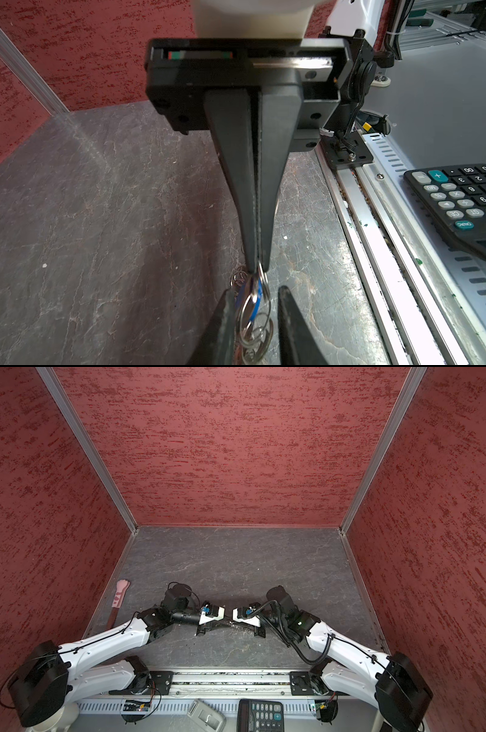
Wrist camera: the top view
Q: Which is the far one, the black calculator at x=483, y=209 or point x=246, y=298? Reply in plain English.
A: Comparing how far the black calculator at x=483, y=209 and point x=246, y=298 are from the camera, the farther is the black calculator at x=483, y=209.
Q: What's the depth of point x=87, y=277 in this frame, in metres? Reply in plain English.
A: The estimated depth of point x=87, y=277 from the camera is 0.29 m.
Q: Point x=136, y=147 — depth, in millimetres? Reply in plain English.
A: The camera sees point x=136, y=147 at a depth of 471 mm.
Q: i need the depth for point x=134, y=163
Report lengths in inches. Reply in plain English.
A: Point x=134, y=163 lies at roughly 17 in from the camera.
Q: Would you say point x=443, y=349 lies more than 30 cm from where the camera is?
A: No
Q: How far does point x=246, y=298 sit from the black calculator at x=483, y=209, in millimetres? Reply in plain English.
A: The black calculator at x=483, y=209 and point x=246, y=298 are 305 mm apart.
